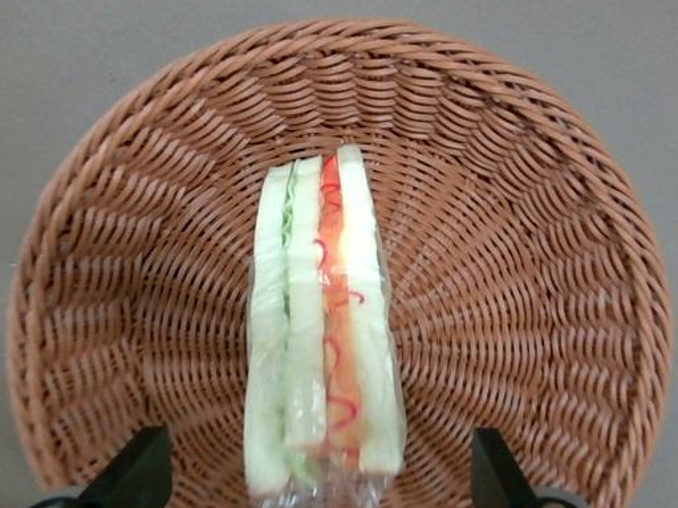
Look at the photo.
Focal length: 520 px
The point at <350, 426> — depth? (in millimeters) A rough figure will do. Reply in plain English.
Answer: Somewhere near 155 millimetres.
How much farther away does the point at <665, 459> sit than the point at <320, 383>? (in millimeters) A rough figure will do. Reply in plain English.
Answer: Around 121 millimetres deeper.
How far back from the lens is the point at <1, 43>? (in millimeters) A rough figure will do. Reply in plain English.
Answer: Looks like 270 millimetres.
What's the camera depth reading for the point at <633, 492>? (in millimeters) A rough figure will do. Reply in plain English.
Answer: Roughly 222 millimetres from the viewpoint.
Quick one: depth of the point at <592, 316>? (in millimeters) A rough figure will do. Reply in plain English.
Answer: Estimated at 241 millimetres.
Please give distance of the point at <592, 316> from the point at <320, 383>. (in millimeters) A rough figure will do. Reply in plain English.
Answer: I'd say 151 millimetres.
